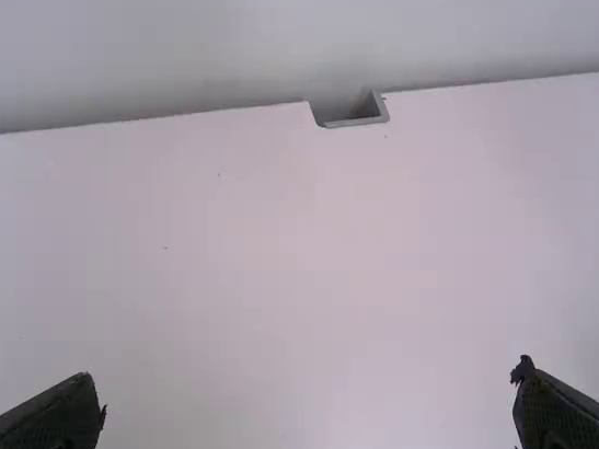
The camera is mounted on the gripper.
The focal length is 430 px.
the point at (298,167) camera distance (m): 0.34
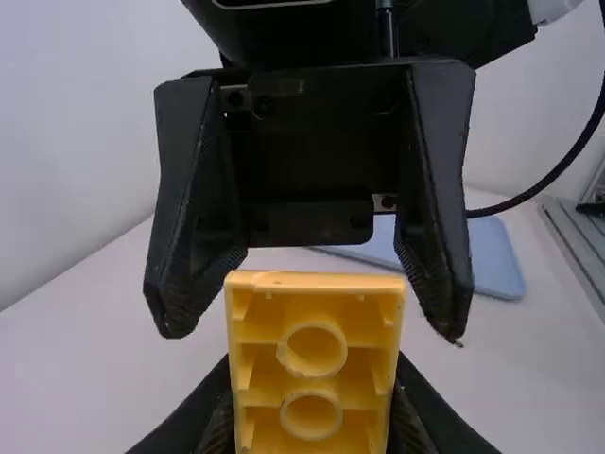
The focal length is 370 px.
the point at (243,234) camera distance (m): 0.14
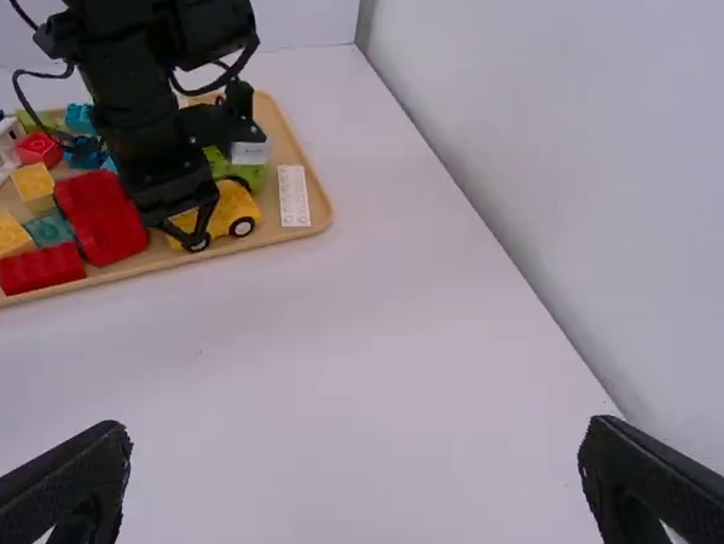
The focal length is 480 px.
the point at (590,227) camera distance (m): 0.47
